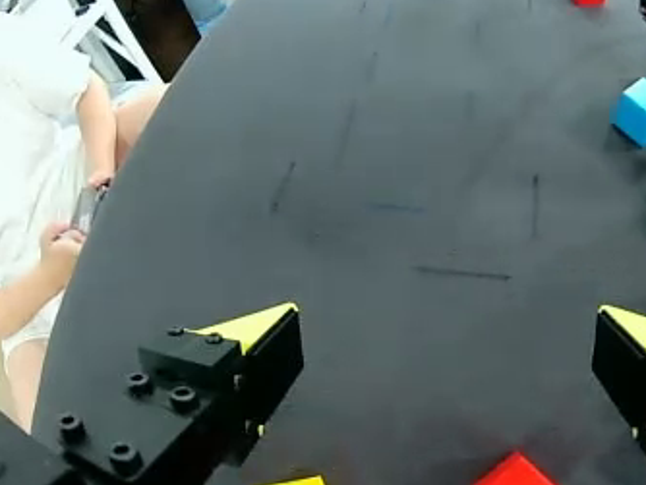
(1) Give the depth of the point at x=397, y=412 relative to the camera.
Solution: 19.6 cm
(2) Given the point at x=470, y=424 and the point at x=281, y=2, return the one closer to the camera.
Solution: The point at x=470, y=424
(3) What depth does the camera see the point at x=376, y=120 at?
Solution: 27.7 cm
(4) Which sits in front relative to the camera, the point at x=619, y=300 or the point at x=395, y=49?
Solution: The point at x=619, y=300
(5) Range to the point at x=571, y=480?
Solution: 15.0 cm
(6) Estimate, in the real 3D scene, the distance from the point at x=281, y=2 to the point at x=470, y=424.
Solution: 43.0 cm
